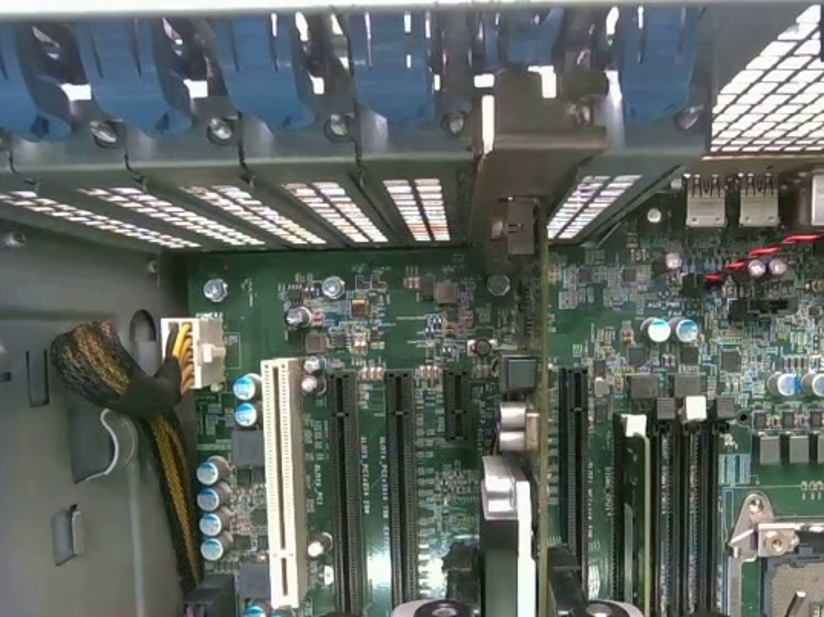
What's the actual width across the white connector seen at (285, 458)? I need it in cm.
1.3
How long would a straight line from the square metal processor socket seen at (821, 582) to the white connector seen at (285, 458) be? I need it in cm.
19.9
